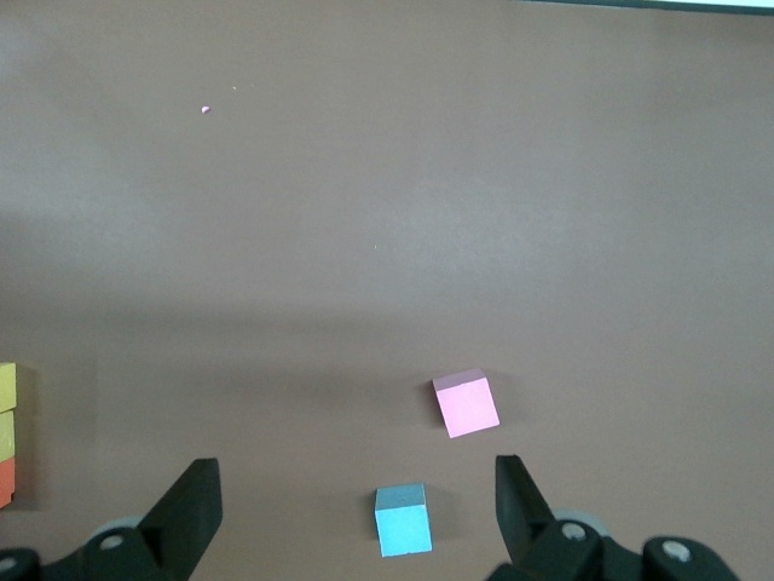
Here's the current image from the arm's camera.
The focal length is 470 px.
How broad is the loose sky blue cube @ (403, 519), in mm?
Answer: 62
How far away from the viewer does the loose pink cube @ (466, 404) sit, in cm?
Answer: 55.0
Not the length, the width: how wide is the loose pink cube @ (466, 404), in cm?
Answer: 6.2
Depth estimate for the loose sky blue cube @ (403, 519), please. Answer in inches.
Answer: 21.9
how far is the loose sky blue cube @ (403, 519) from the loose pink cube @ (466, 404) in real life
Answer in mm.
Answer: 157
